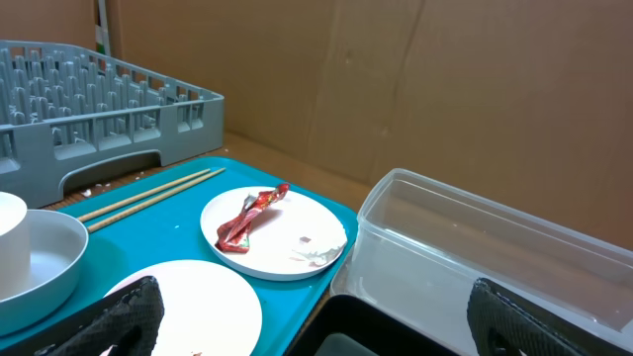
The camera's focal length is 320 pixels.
closer to camera: the point at x=390, y=111 or the point at x=507, y=338?
point at x=507, y=338

Checking: how far is the point at x=528, y=250 from my camera right now in inches? Just the number.
16.4

Could you estimate how far the point at x=198, y=124 is from the camera in inches? Just the number.
23.2

